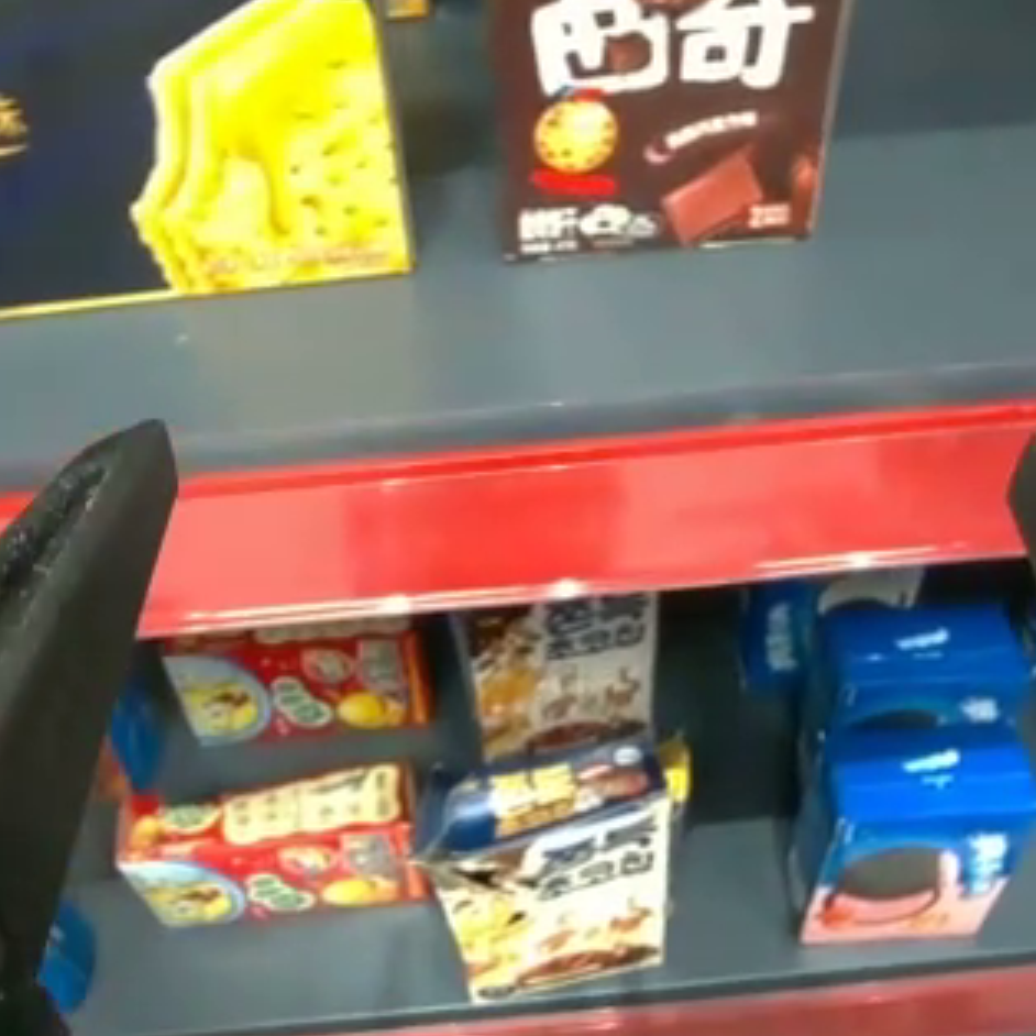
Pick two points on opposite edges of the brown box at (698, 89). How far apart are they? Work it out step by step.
True span ≈ 8.9 cm
Endpoints: (499, 89), (833, 89)
Span in pixels = 833 − 499 = 334 px
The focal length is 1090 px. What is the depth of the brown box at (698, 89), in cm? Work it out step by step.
Distance = focal length × true span ÷ span in pixels = 1090 × 8.9 ÷ 334 = 29.0 cm
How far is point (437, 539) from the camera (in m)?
0.27
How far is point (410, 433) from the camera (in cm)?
27.0
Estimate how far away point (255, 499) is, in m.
0.26
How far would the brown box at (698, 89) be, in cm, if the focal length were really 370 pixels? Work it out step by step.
Distance = focal length × true span ÷ span in pixels = 370 × 8.9 ÷ 334 = 9.9 cm
